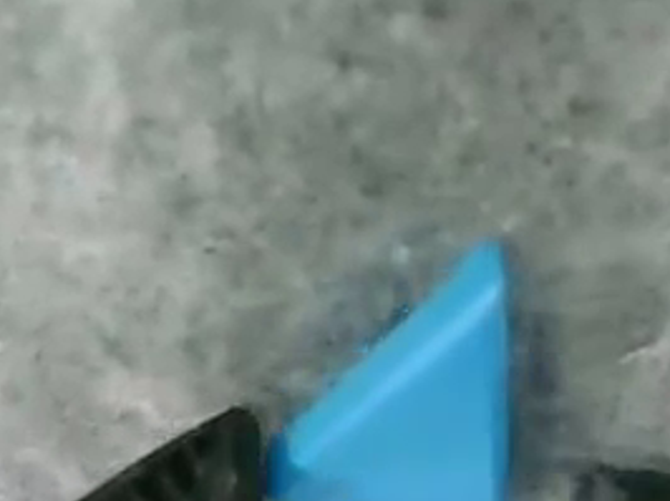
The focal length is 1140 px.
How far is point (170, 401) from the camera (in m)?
0.12
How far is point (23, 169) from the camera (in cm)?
10.3
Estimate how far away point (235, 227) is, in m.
0.10
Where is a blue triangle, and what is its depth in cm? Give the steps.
Pixel: (409, 431)
Edges: (284, 430), (513, 437)
Apparent span = sqrt((513 - 284)**2 + (437 - 430)**2) = 229 px
Real span ~ 2.2 cm
Depth = focal length * real span / apparent span = 1140 * 2.2 / 229 = 11.0 cm
